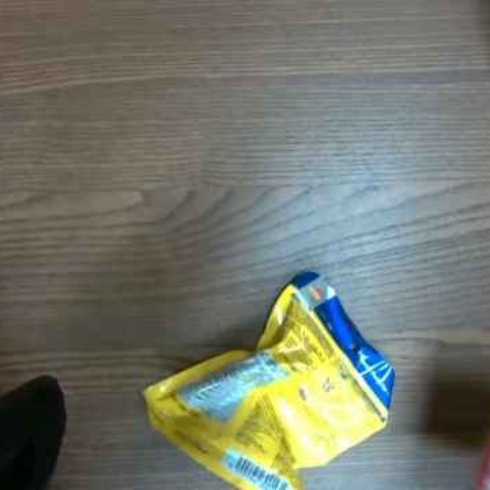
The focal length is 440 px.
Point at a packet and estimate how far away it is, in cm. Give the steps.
Position in the image: (268, 409)
Edge pixels: (197, 459), (359, 336)
Span in pixels = sqrt((359 - 197)^2 + (459 - 336)^2) = 203 px
True span: about 14.5 cm
Distance from the camera = focal length * true span / span in pixels = 440 * 14.5 / 203 = 31.4 cm
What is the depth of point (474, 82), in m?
0.364
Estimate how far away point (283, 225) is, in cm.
35.2
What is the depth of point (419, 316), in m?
0.356
